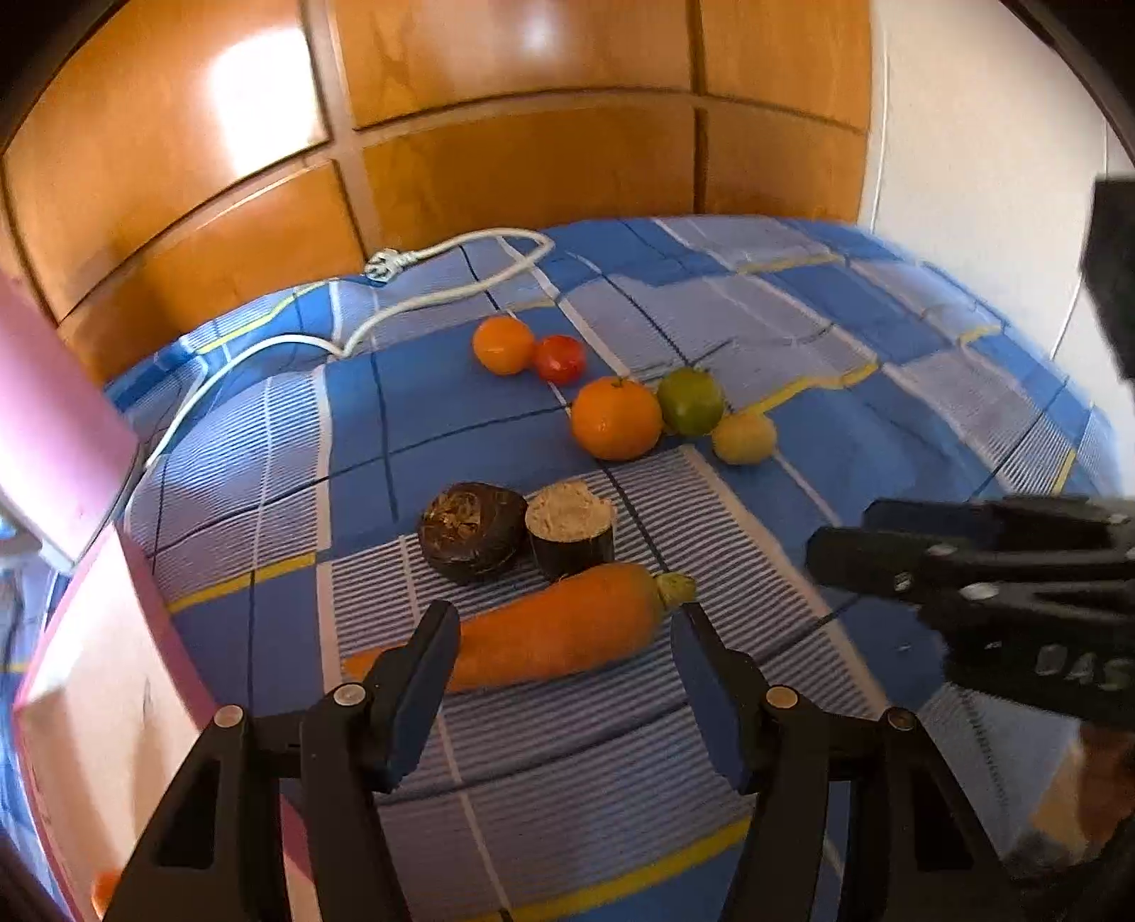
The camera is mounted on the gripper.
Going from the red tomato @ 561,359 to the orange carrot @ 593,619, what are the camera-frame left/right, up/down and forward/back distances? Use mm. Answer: 10 millimetres to the right, 107 millimetres down, 104 millimetres back
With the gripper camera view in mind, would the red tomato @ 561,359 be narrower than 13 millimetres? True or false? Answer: false
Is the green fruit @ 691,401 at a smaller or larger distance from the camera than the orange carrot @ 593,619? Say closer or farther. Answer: farther
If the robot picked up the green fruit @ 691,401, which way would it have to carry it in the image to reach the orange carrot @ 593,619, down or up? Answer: down
